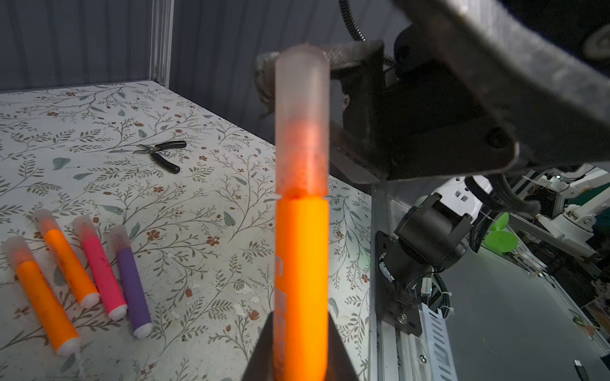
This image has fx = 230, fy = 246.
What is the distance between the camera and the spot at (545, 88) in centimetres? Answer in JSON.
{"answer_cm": 5.3}
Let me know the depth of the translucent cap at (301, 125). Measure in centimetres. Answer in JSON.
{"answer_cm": 6.0}
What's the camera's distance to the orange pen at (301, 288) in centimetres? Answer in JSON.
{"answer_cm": 5.9}
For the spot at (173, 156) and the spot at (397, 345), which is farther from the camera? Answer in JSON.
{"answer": "spot at (173, 156)"}
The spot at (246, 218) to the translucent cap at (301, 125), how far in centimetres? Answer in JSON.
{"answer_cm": 35.6}
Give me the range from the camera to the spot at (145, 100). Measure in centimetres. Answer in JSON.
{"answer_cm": 56.4}
